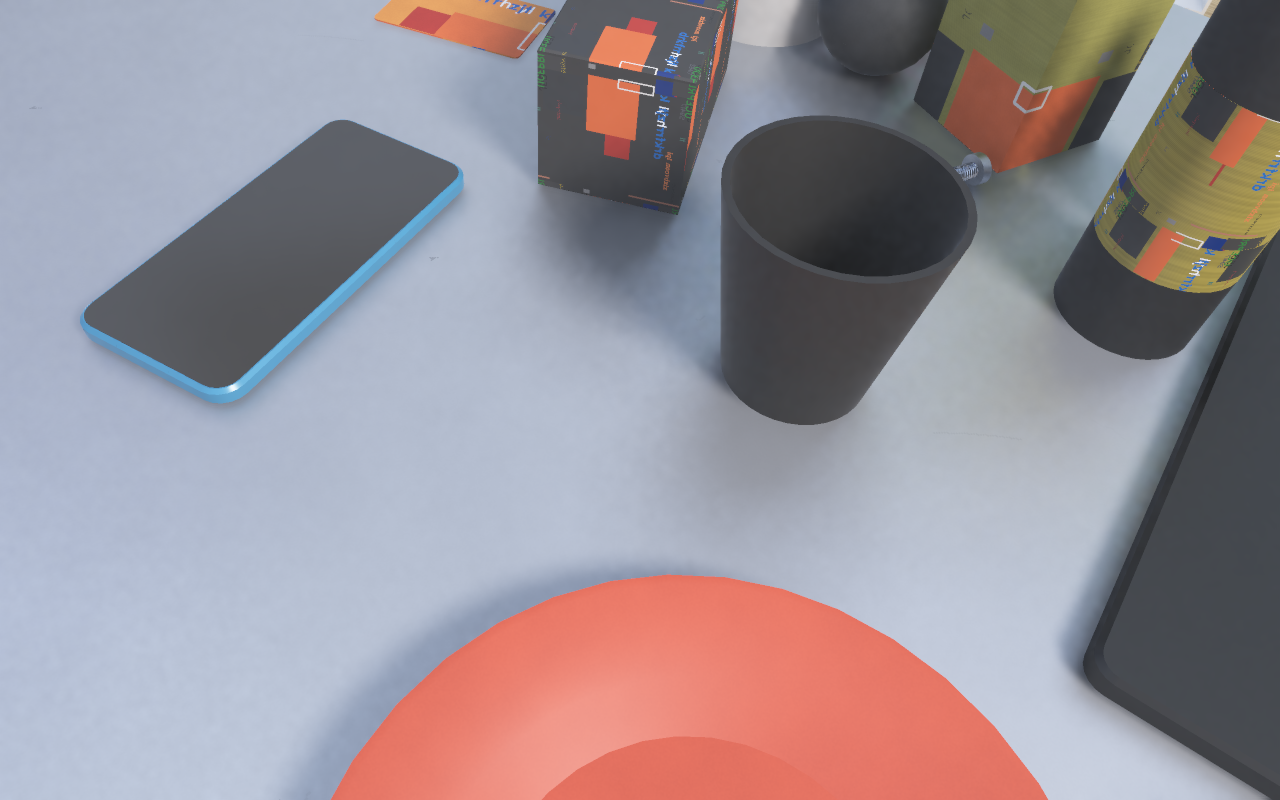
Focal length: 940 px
<question>How far into the scene is the phone @ (272,260), counting from the camera?</question>
<answer>It's about 382 mm away.</answer>
<question>How far into the scene is the card @ (472,22), counting from the camera?</question>
<answer>It's about 517 mm away.</answer>
<question>How far into the scene is the cup @ (837,222), counting from the camera?</question>
<answer>It's about 362 mm away.</answer>
<question>How far into the scene is the surface at (501,567), counting from the camera?</question>
<answer>It's about 314 mm away.</answer>
<question>How far into the scene is the box @ (630,96), counting from the camera?</question>
<answer>It's about 390 mm away.</answer>
<question>How far into the scene is the surface at (1187,268), counting from the camera?</question>
<answer>It's about 358 mm away.</answer>
<question>Range to the surface at (441,367)?</question>
<answer>Close to 365 mm.</answer>
<question>Depth to the surface at (416,53), please.</question>
<answer>496 mm from the camera.</answer>
